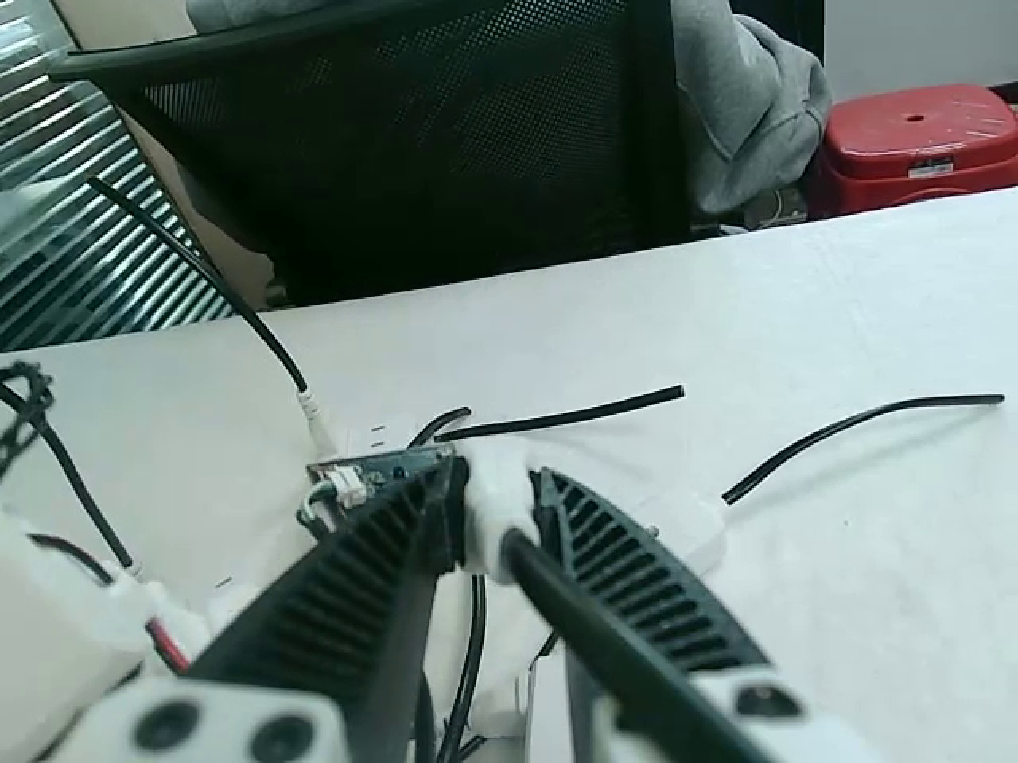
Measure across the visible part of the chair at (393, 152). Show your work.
True size ≈ 39.7 cm
Edges: (170, 152), (683, 152)
Size in the image = 683 − 170 = 513 px
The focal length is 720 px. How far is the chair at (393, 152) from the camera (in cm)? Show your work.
Distance = focal length × true size ÷ size in the image = 720 × 39.7 ÷ 513 = 55.7 cm
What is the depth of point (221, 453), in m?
0.417
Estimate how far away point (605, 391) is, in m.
0.370
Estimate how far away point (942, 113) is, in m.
0.859
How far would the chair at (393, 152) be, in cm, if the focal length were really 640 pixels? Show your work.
Distance = focal length × true size ÷ size in the image = 640 × 39.7 ÷ 513 = 49.5 cm
